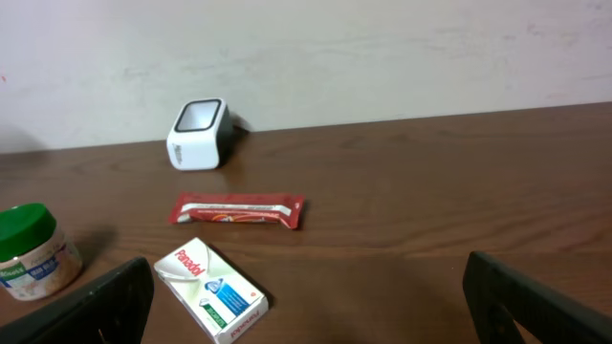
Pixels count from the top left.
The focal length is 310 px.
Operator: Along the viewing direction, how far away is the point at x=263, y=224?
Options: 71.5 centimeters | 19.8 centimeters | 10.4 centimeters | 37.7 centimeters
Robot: 37.7 centimeters
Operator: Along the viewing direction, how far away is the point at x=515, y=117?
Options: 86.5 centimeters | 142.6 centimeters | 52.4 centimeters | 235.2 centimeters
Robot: 52.4 centimeters
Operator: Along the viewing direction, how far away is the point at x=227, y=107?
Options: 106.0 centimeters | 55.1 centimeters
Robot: 55.1 centimeters
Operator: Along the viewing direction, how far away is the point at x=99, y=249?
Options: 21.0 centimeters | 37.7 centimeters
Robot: 37.7 centimeters
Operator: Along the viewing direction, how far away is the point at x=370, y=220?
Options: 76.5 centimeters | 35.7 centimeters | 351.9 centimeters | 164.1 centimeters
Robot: 35.7 centimeters
